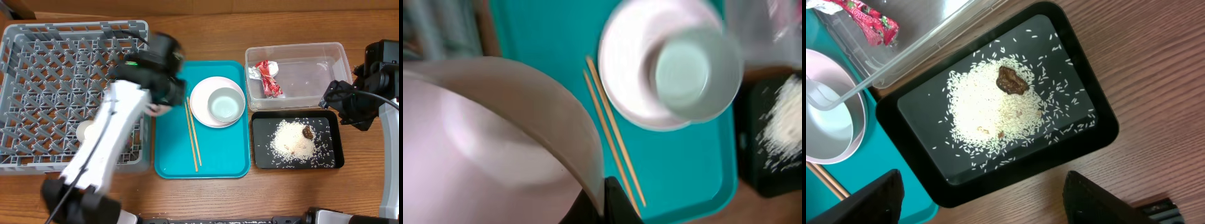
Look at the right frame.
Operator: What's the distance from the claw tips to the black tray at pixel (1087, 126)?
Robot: Estimated at 25.1 centimeters.
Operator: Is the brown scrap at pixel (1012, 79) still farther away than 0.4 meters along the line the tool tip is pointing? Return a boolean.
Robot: False
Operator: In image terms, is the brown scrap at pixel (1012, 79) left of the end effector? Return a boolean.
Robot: False
